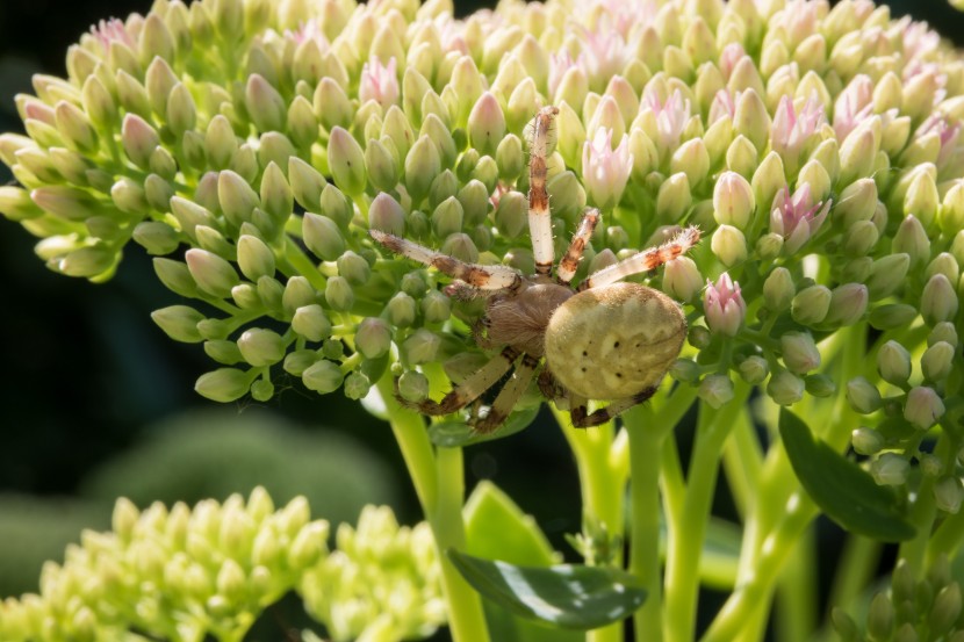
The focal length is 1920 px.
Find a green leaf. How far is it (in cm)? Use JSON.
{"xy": [554, 591], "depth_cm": 14.8}
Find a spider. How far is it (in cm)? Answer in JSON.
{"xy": [562, 317], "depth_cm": 14.3}
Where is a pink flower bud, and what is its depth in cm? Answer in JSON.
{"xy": [724, 305], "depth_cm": 13.7}
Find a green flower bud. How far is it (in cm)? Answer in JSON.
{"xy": [422, 167], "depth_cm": 14.3}
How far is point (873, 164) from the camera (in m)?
0.144
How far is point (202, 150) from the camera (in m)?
0.147
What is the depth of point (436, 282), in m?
0.146
